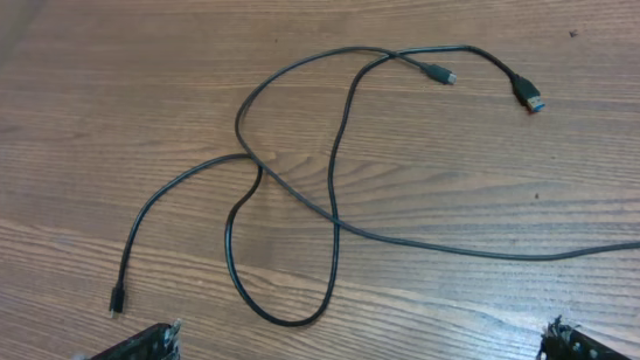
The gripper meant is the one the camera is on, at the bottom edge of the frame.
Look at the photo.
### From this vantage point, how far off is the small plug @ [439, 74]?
Roughly 0.399 m

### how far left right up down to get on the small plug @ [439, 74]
0.079 m to the right, 0.026 m up

